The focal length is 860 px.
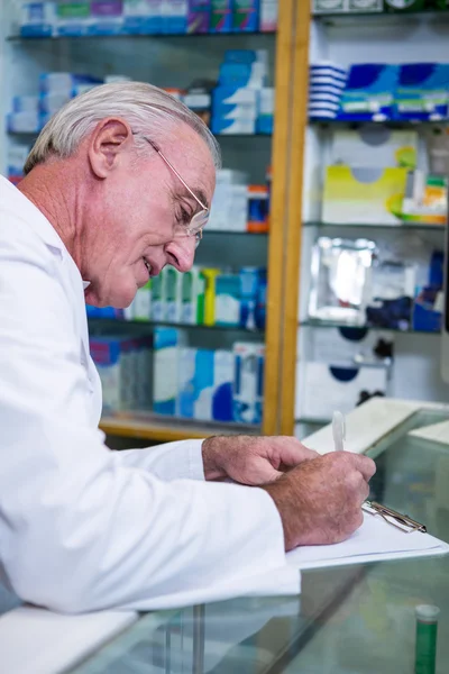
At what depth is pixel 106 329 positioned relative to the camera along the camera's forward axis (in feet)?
12.0

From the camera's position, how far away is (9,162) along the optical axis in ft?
11.7

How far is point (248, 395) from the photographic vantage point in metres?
3.38

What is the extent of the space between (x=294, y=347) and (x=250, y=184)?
67cm

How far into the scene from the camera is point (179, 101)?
3.80 ft

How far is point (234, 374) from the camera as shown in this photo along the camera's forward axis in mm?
3404

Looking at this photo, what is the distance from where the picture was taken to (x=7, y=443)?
0.80 meters

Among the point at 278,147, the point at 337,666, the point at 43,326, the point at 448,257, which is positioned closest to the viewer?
the point at 337,666

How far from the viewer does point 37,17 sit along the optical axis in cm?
352

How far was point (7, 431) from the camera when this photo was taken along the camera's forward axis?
2.63ft

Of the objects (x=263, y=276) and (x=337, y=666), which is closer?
(x=337, y=666)

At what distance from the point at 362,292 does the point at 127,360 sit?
997 millimetres

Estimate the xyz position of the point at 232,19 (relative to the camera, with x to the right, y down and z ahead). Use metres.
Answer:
(0.03, -1.21, 3.30)

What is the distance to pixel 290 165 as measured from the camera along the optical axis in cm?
317

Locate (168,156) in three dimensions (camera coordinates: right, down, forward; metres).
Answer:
(-0.07, -0.24, 1.13)

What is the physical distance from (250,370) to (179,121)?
2.29 m

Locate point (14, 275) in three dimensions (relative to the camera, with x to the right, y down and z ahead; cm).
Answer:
(-22, -6, 91)

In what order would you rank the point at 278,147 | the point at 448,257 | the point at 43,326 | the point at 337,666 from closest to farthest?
the point at 337,666 < the point at 43,326 < the point at 448,257 < the point at 278,147

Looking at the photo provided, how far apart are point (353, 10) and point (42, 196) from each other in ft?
7.57

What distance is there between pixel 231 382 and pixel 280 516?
2.49 meters

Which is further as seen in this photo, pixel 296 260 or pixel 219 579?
pixel 296 260

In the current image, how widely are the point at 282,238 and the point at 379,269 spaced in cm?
39

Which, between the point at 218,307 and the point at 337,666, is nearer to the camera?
the point at 337,666
